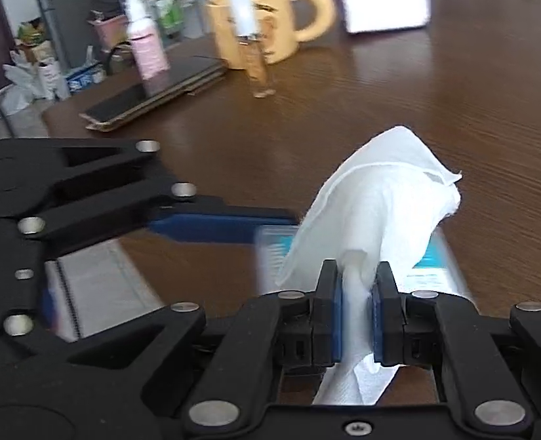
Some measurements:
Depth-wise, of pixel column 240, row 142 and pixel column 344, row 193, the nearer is pixel column 344, row 193.
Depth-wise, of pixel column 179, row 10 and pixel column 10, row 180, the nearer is pixel column 10, row 180.
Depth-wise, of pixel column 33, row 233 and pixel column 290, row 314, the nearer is pixel column 290, row 314.
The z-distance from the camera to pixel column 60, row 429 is 5.6 cm.
